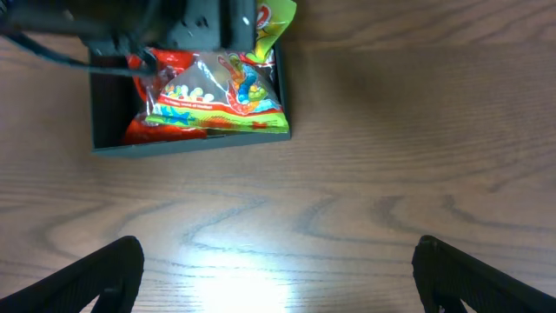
I want to know how far the spot at pixel x=380, y=12 is from the camera. Use a full sentence.
Looking through the camera, the spot at pixel x=380, y=12 is about 34.7 centimetres away.

Give me the range from the camera to the spot at pixel x=27, y=242. Use a full sentence.
From the lens, the spot at pixel x=27, y=242 is about 35.5 centimetres away.

Is the spot at pixel x=255, y=258 less than 52 centimetres away from where the picture was taken?
yes

Which one is more in the foreground, the spot at pixel x=470, y=276 or the spot at pixel x=354, y=75? Use a full sentence.
Between the spot at pixel x=470, y=276 and the spot at pixel x=354, y=75, the lens is nearest to the spot at pixel x=470, y=276.

What's the depth to the spot at pixel x=232, y=113? Use a full sentence.
The camera is separated from the spot at pixel x=232, y=113 by 27.3 centimetres.

How far into the scene is the spot at pixel x=502, y=237, counting from the camera? Use a full sentence.
Relative to the camera, the spot at pixel x=502, y=237 sits at a depth of 31.7 centimetres.

What's the 3D distance the spot at pixel x=255, y=258 to the spot at pixel x=502, y=237? Use a full sentence.
The distance separating the spot at pixel x=255, y=258 and the spot at pixel x=502, y=237 is roughly 28.3 centimetres.

How far apart, point to point, are the spot at pixel x=354, y=75 and the spot at pixel x=380, y=12? Use a full sentence.
The distance from the spot at pixel x=354, y=75 to the spot at pixel x=380, y=12 is 8.7 centimetres.

